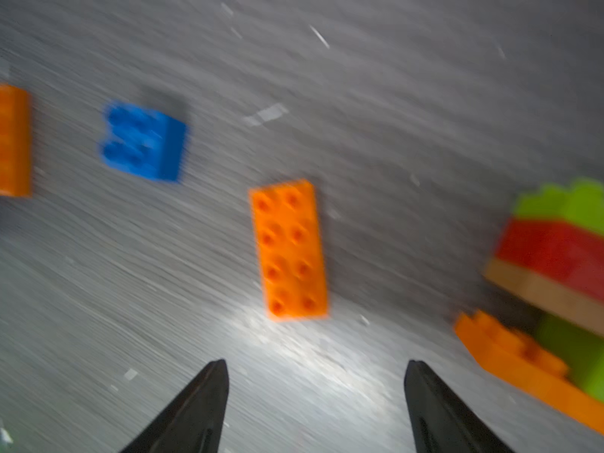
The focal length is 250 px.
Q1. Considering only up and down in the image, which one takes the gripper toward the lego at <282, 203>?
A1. Up

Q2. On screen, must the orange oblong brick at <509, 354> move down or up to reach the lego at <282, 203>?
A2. Up

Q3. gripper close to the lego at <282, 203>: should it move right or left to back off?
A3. Right

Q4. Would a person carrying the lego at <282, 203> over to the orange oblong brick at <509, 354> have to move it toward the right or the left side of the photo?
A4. Right

